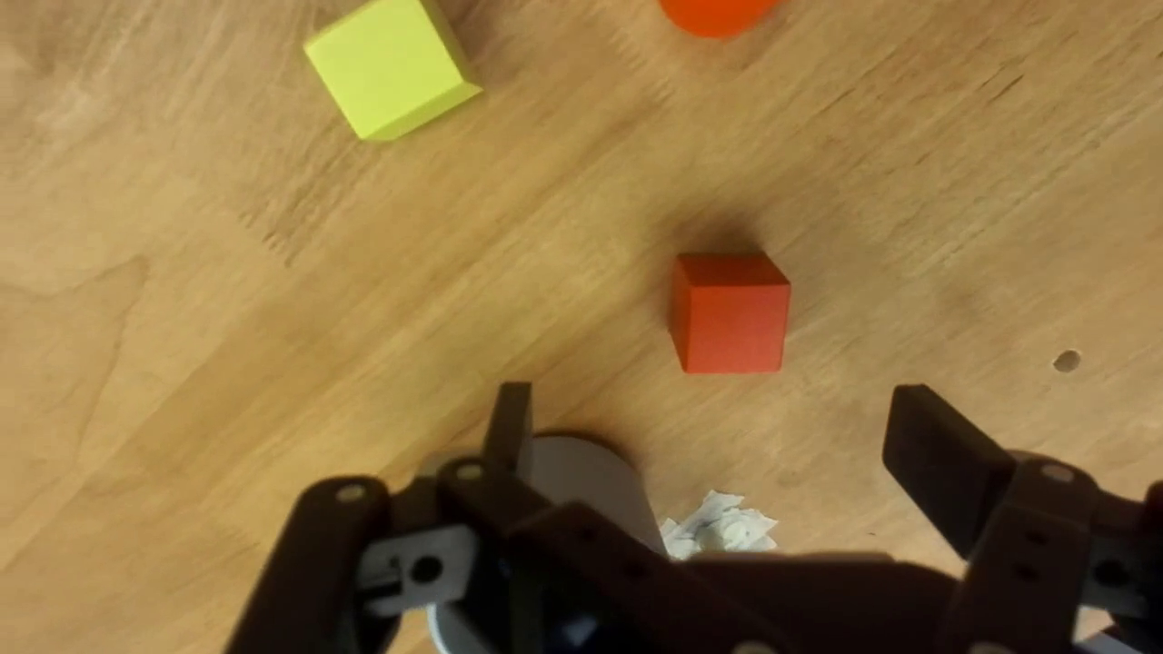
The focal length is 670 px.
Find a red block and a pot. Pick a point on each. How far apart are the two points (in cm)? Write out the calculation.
Red block: pixel (736, 327), depth ≈ 21.5 cm
Pot: pixel (591, 481), depth ≈ 23.1 cm
Difference across the image ≈ 7.1 cm
Depth difference = 23.1 - 21.5 = 1.6 cm
Distance = √(difference across the image² + depth difference²) = √(7.1² + 1.6²) = 7.3 cm
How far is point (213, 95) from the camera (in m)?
0.207
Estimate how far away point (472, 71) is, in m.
0.201
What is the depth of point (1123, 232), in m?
0.235
